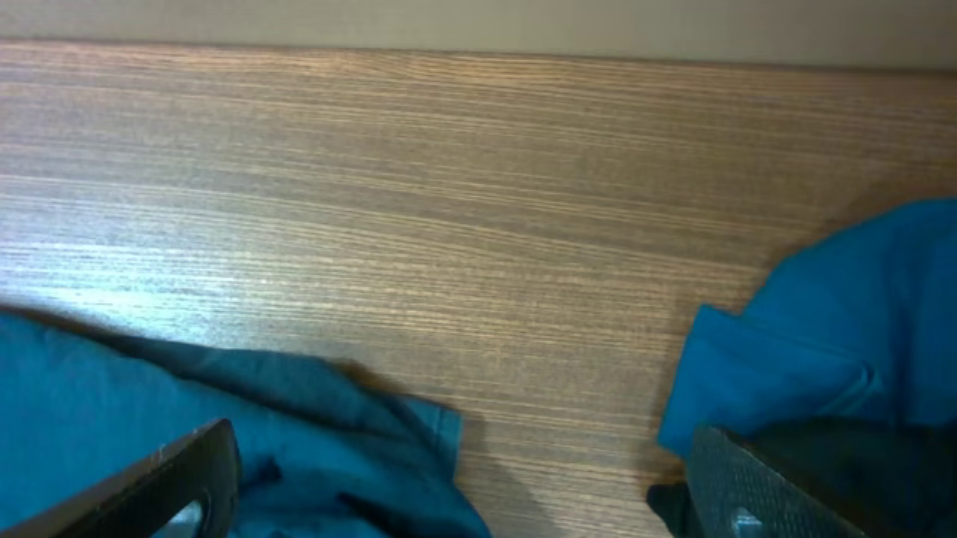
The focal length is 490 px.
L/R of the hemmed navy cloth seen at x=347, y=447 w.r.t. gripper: Left
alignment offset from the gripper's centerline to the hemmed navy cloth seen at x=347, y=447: 0.061 m to the left / 0.102 m down
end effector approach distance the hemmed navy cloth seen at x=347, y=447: 0.101 m
